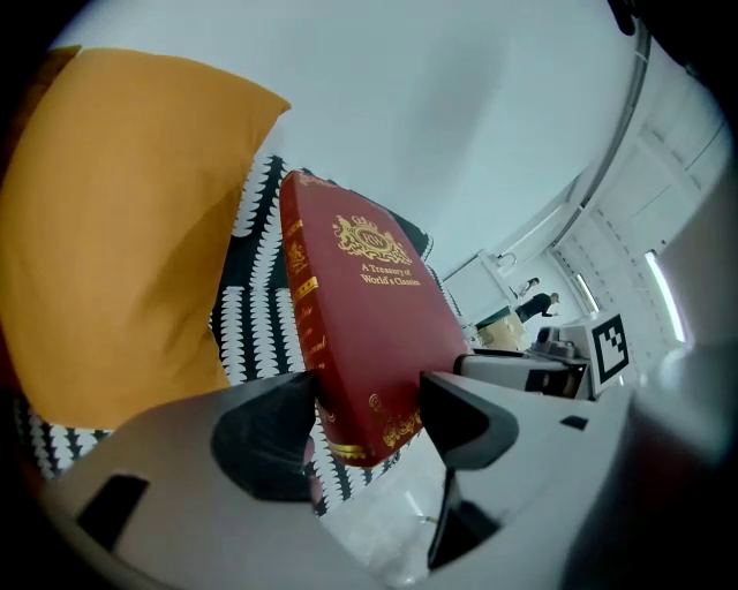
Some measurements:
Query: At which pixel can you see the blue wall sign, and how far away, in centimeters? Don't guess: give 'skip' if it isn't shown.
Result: skip
